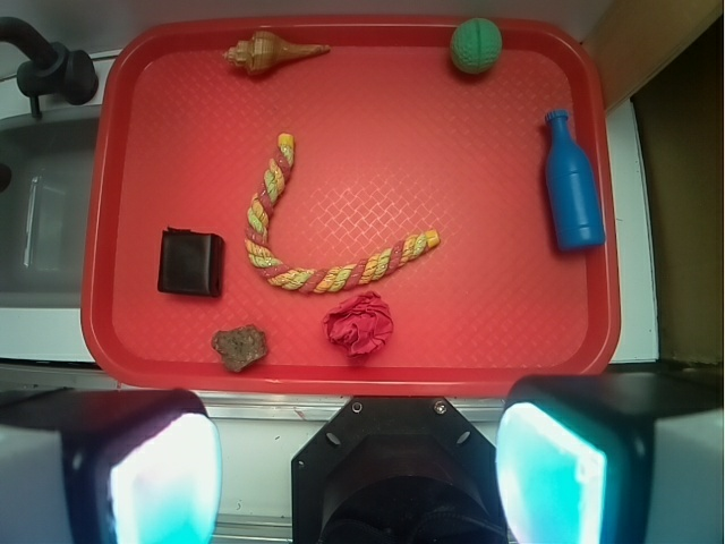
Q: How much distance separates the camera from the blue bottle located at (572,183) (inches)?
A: 10.6
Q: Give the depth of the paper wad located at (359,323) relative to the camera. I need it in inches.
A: 10.4
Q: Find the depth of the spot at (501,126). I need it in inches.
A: 11.8
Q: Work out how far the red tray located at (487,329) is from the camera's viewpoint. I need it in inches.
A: 11.2
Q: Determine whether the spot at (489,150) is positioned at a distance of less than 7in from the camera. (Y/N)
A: N.
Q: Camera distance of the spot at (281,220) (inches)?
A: 11.6
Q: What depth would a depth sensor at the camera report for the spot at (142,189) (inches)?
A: 11.9
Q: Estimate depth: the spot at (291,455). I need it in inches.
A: 11.2
